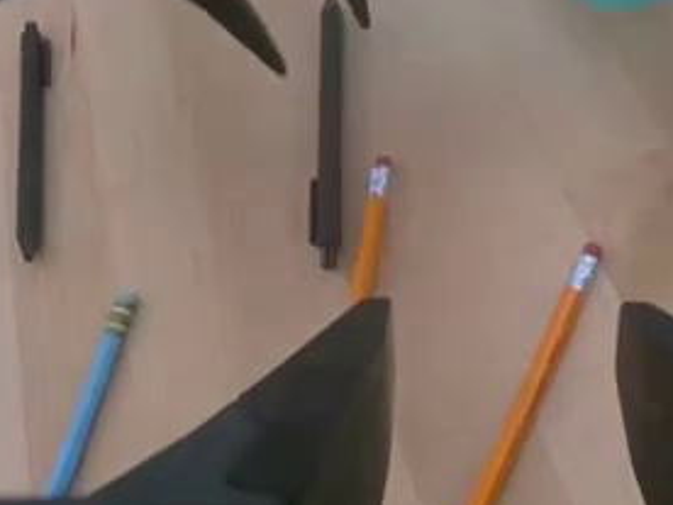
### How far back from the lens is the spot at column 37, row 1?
about 0.452 m

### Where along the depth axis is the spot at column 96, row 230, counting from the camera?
about 0.366 m

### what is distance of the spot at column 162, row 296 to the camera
about 0.340 m

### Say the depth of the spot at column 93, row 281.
about 0.354 m

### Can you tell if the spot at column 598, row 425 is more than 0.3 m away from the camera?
no

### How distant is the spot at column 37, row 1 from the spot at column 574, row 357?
about 0.352 m

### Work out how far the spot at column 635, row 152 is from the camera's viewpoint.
about 0.299 m

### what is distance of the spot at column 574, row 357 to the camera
about 0.273 m

